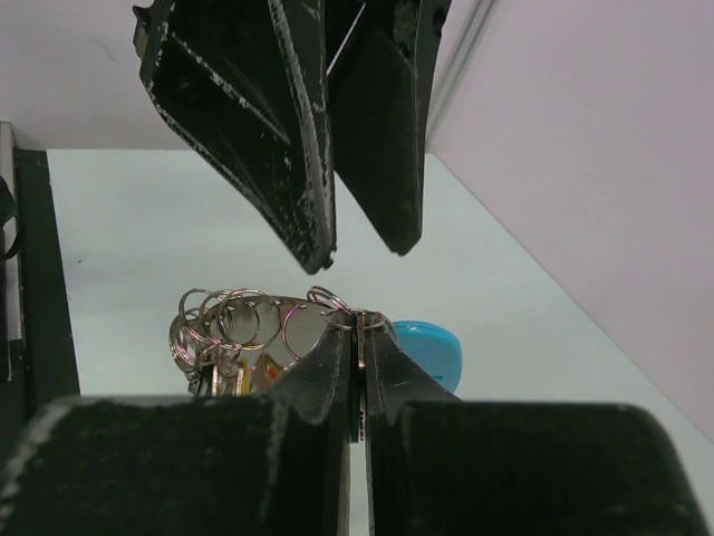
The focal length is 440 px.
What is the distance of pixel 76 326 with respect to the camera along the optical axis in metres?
0.418

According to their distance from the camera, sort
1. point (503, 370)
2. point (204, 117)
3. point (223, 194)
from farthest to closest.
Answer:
point (223, 194), point (503, 370), point (204, 117)

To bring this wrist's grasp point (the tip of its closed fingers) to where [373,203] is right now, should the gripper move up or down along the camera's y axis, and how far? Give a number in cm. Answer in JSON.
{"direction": "up", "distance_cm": 4.2}

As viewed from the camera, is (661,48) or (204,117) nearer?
(204,117)

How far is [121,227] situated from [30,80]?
0.246m

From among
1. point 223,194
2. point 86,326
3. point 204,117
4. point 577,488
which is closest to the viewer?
point 577,488

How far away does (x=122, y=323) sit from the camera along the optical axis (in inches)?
17.13

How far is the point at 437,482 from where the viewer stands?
0.031 meters

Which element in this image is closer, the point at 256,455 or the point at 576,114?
the point at 256,455

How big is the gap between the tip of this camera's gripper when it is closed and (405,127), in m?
0.068

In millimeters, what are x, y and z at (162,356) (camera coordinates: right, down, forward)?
(-195, 84, 423)

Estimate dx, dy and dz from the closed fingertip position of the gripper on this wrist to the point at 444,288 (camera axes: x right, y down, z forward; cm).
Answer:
(12.2, 0.9, 49.0)

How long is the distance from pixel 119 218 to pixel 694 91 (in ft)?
2.432

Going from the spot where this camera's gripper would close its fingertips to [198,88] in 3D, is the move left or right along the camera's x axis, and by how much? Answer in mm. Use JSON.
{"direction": "left", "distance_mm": 52}

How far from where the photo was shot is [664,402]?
0.618 metres

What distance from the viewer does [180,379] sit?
1.357ft

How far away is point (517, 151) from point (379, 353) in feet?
2.519

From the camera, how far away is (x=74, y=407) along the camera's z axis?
35mm

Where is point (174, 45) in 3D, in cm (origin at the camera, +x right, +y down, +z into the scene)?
(-5.9, -7.0, 13.5)

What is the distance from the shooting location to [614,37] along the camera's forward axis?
62.0 cm

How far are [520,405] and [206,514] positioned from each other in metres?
0.024

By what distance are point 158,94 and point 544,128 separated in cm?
71.8

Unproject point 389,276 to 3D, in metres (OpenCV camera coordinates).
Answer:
(0.039, 0.008, 0.618)

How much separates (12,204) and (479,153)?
2.410ft

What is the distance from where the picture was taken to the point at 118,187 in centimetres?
56.8

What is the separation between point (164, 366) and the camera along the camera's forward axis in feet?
1.369

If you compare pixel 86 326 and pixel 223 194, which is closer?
pixel 86 326
